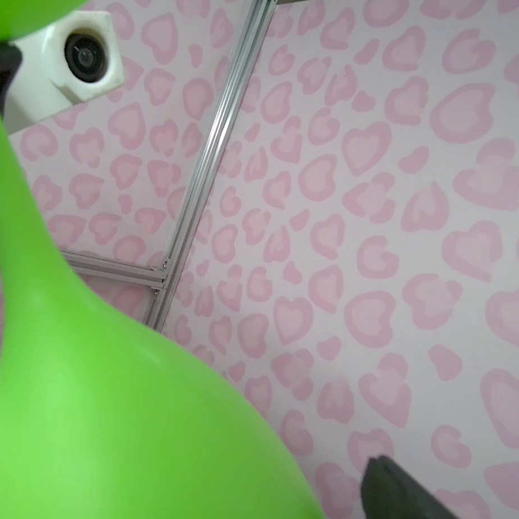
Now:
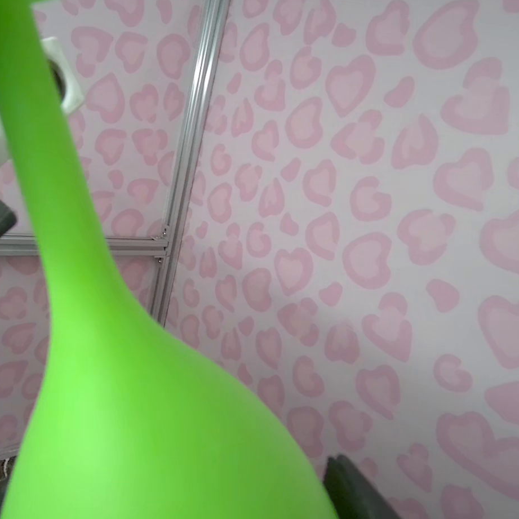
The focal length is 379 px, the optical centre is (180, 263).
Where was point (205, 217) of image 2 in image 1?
[208, 255]
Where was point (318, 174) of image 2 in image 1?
[326, 227]
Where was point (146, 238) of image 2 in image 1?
[146, 267]
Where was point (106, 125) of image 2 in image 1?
[124, 151]
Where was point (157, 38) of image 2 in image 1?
[185, 78]
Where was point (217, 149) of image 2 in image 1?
[228, 191]
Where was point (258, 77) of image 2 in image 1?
[277, 129]
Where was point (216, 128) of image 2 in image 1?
[230, 171]
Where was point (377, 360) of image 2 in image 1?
[372, 423]
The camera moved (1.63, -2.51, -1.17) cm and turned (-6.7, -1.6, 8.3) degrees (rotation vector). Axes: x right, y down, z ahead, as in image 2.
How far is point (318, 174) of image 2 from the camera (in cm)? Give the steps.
Same point in image 1: (326, 227)
Lens distortion: small, but non-square pixels can throw off triangulation
Depth by eye: about 57.6 cm
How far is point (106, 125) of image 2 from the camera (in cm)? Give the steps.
Same point in image 1: (124, 151)
Lens distortion: small, but non-square pixels can throw off triangulation
Depth by eye: about 68.7 cm
